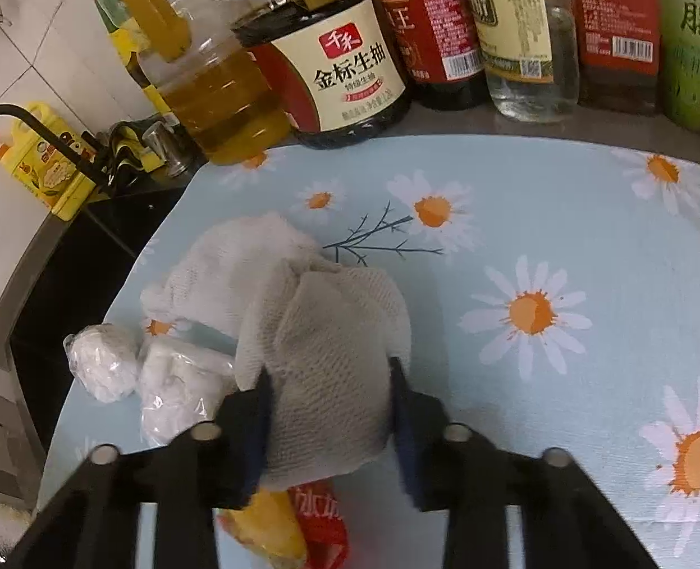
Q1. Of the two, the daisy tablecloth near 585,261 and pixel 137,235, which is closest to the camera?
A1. It looks like the daisy tablecloth near 585,261 is nearer.

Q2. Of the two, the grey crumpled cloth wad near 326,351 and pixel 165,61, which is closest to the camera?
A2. It looks like the grey crumpled cloth wad near 326,351 is nearer.

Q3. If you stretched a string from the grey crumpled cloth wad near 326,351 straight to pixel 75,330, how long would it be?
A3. Close to 26.4 in.

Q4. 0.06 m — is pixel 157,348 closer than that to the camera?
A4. no

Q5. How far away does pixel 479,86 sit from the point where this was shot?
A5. Close to 7.7 in.

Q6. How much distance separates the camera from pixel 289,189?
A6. Looks like 9.1 in.

